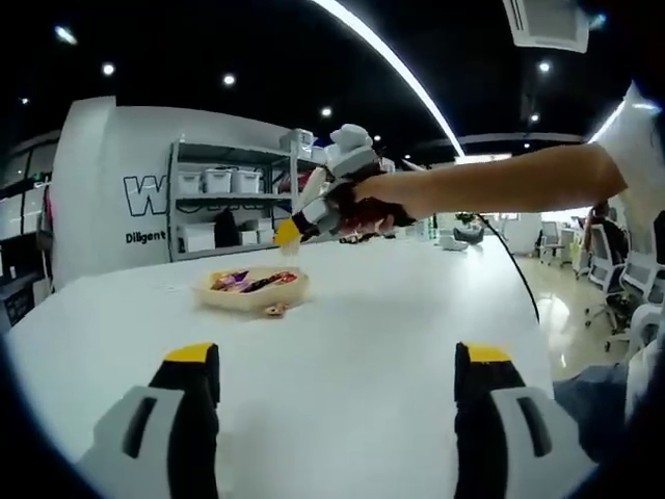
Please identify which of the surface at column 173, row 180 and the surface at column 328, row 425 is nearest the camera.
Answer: The surface at column 328, row 425.
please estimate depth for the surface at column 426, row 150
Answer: Around 4.77 metres.
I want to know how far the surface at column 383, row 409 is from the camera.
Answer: Around 0.11 metres.
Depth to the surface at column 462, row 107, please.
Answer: Around 2.83 metres.
